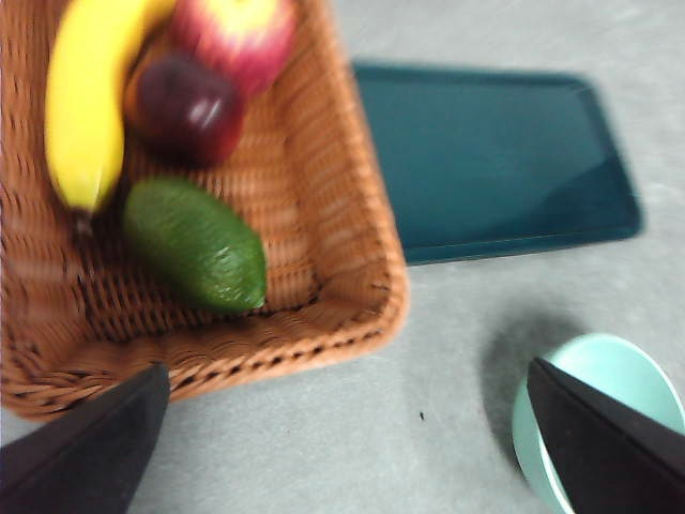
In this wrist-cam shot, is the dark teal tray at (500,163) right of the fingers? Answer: Yes.
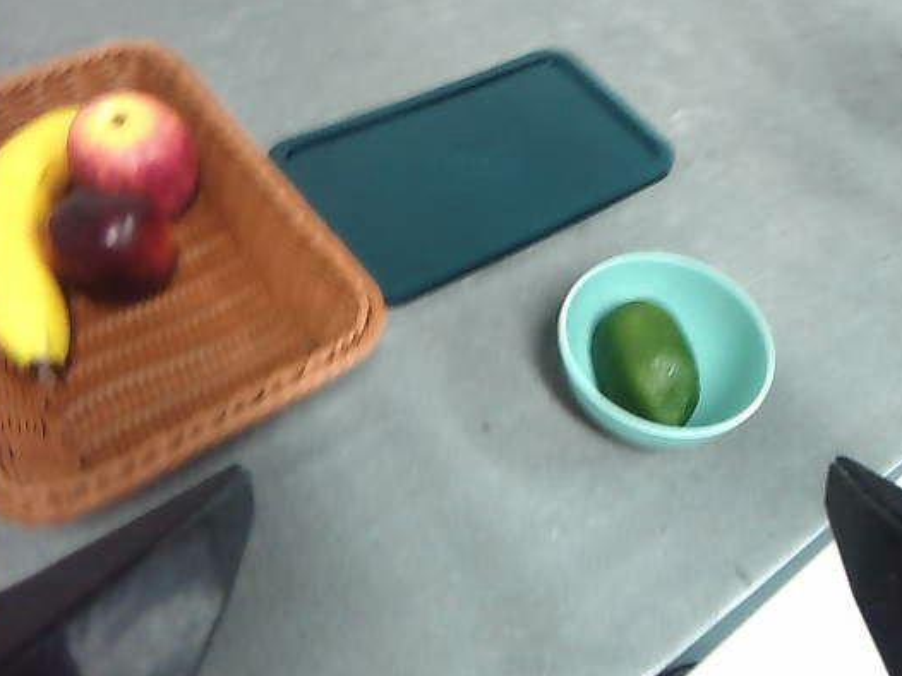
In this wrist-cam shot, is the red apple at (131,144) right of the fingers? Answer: No.
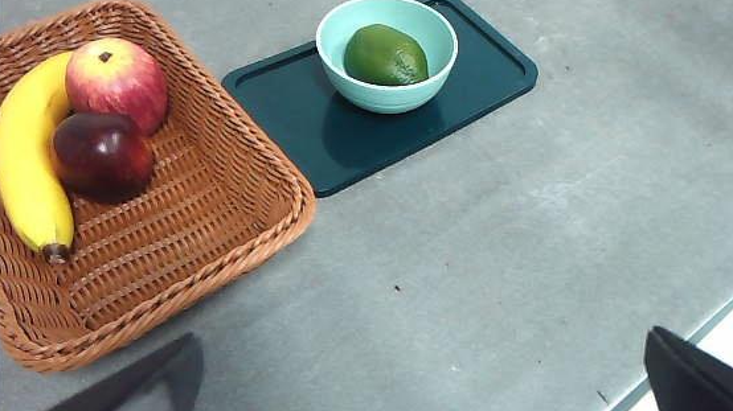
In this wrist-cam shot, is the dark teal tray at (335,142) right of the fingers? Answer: No.
